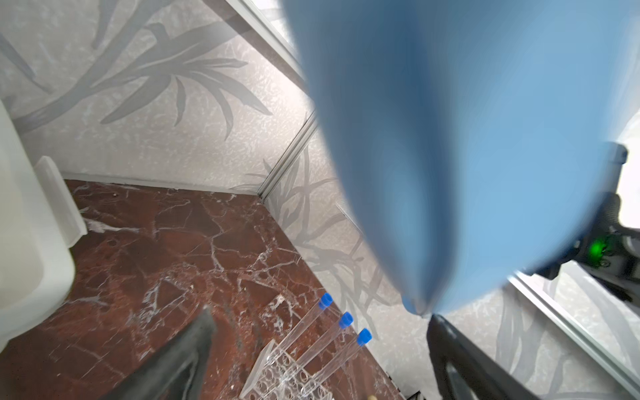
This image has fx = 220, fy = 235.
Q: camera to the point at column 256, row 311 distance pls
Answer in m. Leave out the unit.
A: 0.435
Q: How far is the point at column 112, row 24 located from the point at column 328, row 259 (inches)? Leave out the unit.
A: 26.4
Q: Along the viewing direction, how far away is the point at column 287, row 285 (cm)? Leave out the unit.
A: 55.0
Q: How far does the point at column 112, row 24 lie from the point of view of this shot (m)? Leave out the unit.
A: 0.324
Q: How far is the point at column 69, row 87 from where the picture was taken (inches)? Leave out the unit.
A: 13.2
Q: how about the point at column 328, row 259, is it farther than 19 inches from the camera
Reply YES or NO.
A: YES.
